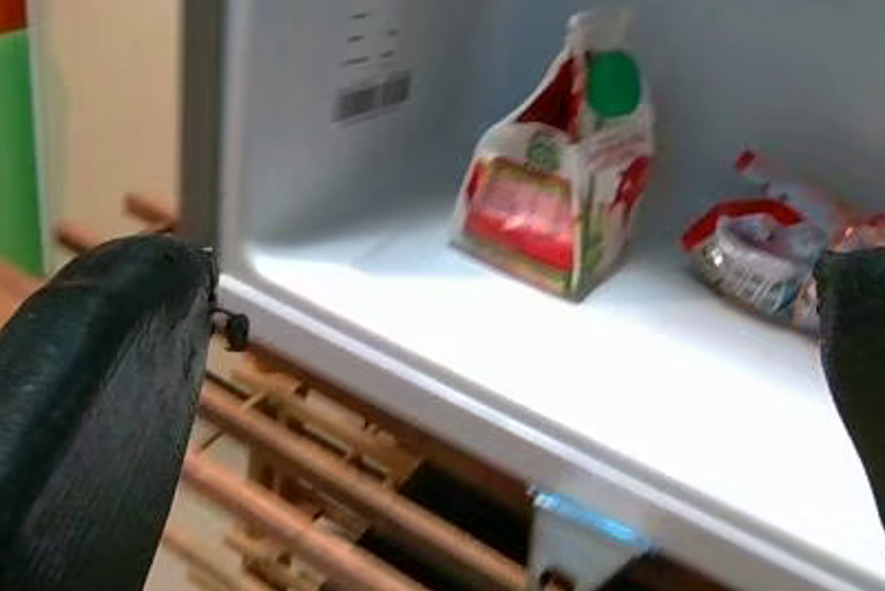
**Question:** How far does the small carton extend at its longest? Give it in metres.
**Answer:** 0.122 m

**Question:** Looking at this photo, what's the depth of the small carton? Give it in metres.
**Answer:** 0.382 m

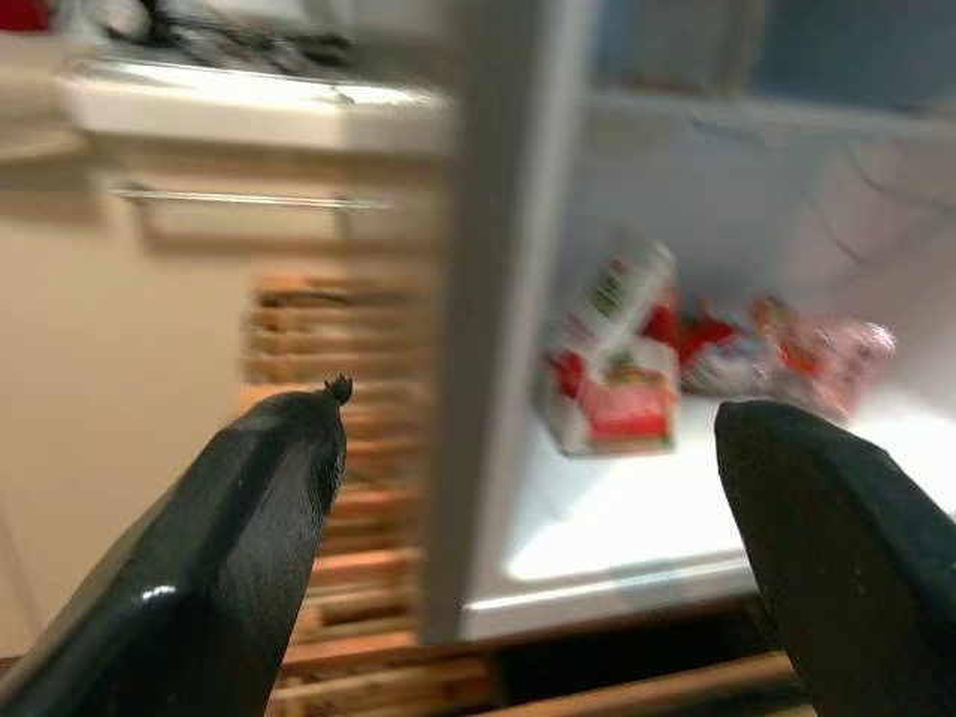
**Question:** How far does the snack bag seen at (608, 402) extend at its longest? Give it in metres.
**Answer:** 0.112 m

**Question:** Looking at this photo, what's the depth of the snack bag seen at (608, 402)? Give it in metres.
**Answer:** 0.326 m

